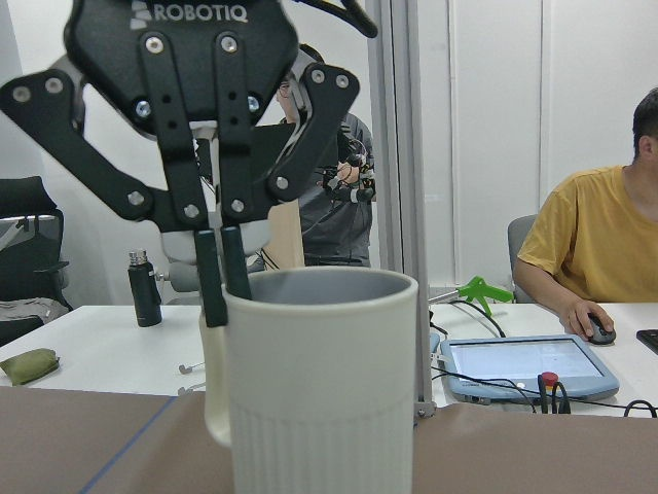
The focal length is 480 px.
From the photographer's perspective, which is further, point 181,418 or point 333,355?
point 181,418

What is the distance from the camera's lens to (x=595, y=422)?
638 mm

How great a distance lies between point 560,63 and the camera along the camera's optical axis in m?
2.243

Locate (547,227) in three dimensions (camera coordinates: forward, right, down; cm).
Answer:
(138.4, 63.2, -5.1)

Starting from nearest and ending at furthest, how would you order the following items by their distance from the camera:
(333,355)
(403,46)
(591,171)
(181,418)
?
(333,355) < (403,46) < (181,418) < (591,171)

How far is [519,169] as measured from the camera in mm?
2402

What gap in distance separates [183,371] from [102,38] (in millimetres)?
1042

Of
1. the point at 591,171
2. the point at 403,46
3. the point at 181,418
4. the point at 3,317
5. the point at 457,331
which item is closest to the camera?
the point at 403,46

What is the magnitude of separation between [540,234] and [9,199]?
275.1 centimetres

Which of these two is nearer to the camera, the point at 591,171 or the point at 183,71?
the point at 183,71

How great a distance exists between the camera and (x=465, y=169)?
2445 millimetres

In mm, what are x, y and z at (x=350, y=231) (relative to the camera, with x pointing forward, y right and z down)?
(1729, 72, -52)

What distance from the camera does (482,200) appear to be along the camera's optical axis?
2474mm

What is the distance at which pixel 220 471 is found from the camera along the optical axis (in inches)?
24.06

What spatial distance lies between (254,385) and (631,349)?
1.116 metres

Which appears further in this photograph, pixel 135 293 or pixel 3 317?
pixel 3 317

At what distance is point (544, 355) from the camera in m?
0.973

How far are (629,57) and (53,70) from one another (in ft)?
8.646

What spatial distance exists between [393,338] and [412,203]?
47.1cm

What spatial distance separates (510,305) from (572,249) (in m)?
0.259

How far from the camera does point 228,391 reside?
16.9 centimetres

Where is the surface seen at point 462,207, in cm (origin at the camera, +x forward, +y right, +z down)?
(249.9, 69.3, -20.0)

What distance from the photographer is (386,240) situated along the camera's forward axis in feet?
2.075
